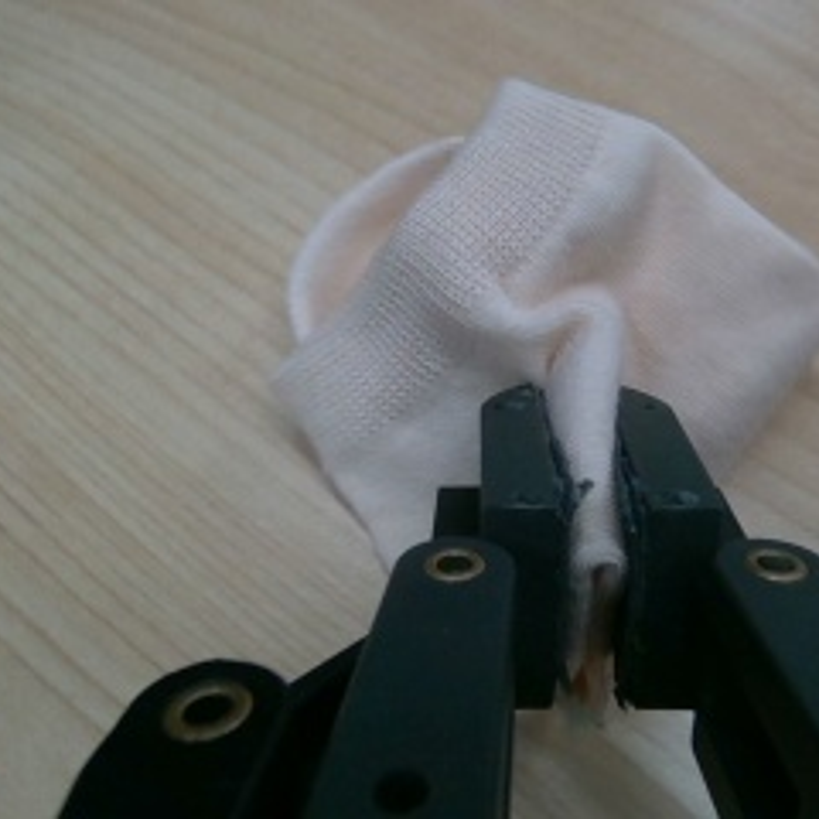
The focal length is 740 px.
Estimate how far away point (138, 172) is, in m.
0.159
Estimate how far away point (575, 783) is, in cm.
9.9
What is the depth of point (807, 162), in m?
0.154
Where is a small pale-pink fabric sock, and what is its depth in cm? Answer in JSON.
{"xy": [544, 254], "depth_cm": 9.6}
